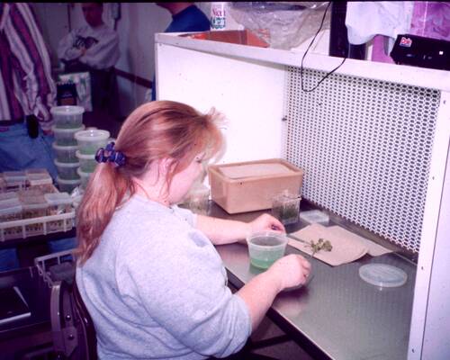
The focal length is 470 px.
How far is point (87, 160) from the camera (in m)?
2.525
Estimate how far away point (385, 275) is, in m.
1.305
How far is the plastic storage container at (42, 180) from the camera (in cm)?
237.1
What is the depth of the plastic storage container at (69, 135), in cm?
274.8
